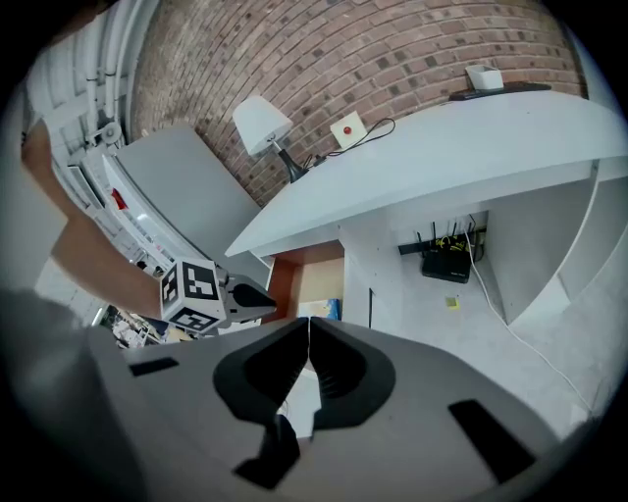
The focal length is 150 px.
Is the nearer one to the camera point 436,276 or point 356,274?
point 356,274

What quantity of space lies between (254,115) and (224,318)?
1.984ft

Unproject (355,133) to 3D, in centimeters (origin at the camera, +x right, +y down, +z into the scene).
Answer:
(15.7, -42.3, 46.6)

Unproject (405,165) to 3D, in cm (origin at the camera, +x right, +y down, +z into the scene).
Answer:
(11.1, -9.9, 15.0)

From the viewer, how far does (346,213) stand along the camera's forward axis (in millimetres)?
161

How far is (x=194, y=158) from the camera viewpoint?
25.53 inches

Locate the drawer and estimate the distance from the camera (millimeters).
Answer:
(316,279), 489 millimeters

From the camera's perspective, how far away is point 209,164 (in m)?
0.722

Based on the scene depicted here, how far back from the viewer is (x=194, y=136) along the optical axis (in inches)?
25.33

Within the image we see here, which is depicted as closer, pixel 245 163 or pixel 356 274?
pixel 356 274

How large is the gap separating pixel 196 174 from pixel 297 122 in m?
0.612

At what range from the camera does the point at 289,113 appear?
1.804ft

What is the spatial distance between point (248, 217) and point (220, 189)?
0.242 meters

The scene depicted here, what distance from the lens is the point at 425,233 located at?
2.298 ft

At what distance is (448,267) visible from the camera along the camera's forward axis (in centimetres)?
61.6

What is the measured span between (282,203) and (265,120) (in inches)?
12.76

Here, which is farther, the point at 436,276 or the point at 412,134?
the point at 436,276

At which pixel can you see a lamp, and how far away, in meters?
(260, 123), 0.407 meters

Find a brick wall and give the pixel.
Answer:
[392,59]

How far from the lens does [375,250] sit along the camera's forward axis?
1.442 feet

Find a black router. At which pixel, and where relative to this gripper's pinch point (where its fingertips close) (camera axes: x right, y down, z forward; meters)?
[446,265], offset (0.713, 0.043, 0.524)
